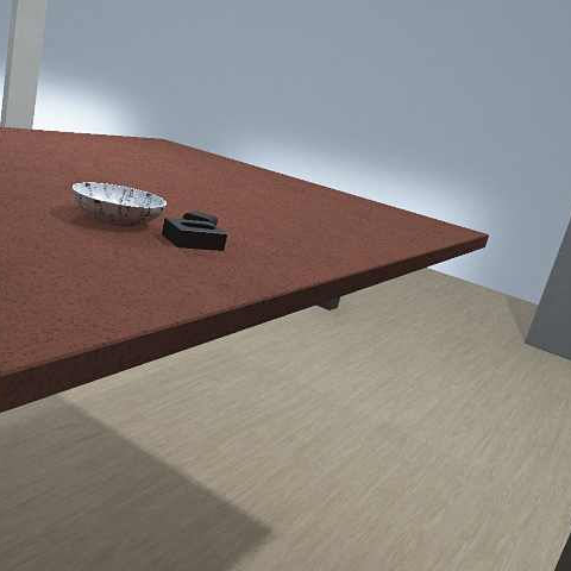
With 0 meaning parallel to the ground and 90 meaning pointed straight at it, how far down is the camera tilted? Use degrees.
16
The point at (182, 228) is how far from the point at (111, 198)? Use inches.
6
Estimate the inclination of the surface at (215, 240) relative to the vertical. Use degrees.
0
